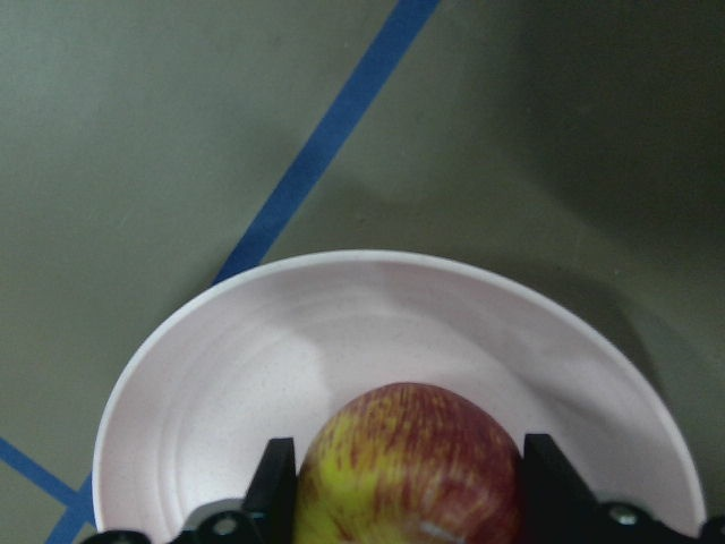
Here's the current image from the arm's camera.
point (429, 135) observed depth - 166 millimeters
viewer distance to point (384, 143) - 169 millimeters
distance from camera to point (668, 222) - 162 millimeters
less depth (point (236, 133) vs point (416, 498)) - point (416, 498)
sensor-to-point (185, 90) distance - 175 millimeters
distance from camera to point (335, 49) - 164 millimeters
